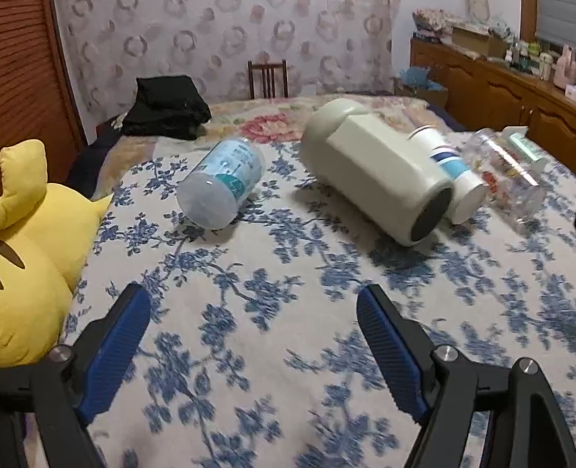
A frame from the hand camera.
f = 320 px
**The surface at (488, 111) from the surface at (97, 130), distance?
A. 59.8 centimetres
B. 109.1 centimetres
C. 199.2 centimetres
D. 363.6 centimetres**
C.

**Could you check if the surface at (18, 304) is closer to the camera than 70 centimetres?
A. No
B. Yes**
B.

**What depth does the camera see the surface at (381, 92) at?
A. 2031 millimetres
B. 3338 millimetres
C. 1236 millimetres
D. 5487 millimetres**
A.

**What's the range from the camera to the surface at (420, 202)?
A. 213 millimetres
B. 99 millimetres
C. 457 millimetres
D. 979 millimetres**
A.

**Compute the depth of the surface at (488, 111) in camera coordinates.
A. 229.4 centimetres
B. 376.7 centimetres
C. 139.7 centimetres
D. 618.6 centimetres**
C.

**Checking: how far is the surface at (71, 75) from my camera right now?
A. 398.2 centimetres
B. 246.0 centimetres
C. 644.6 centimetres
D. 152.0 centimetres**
D.

